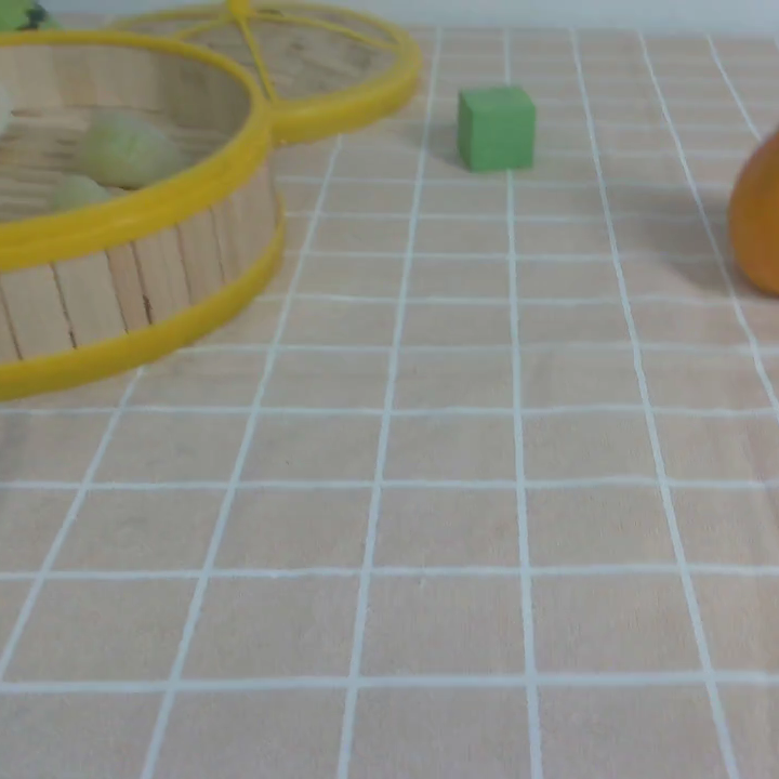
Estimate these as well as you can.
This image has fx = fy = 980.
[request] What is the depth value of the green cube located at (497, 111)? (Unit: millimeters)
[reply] 511 mm.
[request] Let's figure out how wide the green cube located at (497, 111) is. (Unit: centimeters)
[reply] 4.1 cm.
